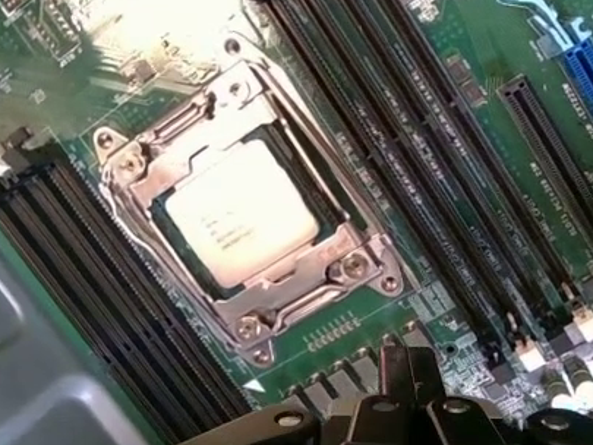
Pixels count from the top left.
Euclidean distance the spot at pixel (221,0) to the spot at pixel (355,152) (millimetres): 64
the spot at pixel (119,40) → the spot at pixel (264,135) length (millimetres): 58
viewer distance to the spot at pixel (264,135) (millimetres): 188
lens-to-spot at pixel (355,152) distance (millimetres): 184
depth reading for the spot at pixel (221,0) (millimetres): 184
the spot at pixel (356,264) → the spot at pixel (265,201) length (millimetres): 36
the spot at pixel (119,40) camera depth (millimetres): 195
